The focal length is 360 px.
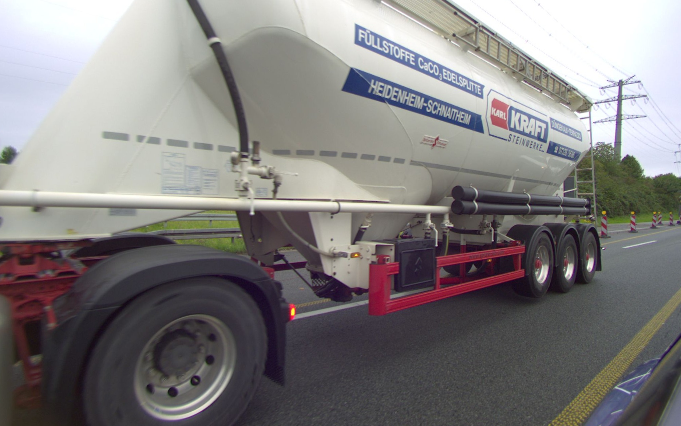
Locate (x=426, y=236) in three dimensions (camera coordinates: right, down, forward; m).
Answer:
(1.64, 0.43, 6.89)

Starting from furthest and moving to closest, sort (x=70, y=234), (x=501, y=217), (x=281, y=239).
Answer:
1. (x=501, y=217)
2. (x=281, y=239)
3. (x=70, y=234)

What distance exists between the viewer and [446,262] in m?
7.63

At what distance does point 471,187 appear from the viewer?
456 cm

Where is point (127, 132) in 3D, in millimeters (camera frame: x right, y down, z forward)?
(-1591, -578, 2675)

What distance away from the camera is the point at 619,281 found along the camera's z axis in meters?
7.73

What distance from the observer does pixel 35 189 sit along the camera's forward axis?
250 cm

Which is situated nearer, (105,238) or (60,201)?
(60,201)

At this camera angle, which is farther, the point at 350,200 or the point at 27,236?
the point at 350,200

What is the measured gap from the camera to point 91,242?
95.8 inches

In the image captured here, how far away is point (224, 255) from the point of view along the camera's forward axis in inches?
157

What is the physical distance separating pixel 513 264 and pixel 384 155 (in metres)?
3.40

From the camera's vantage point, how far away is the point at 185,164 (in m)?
2.92

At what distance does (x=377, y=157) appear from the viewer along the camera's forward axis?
3.47m

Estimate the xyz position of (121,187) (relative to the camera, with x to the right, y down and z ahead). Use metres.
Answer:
(-1.59, -0.18, 2.60)

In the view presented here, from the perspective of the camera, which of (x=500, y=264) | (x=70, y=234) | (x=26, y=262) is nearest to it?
(x=70, y=234)

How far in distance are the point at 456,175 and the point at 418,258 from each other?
3064 mm

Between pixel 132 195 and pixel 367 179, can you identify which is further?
pixel 367 179

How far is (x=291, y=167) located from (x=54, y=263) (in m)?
1.79

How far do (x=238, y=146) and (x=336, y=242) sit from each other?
1258 millimetres

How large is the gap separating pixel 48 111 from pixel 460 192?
3.99 metres

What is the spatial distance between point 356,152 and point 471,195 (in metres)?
1.82

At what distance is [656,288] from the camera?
6962mm
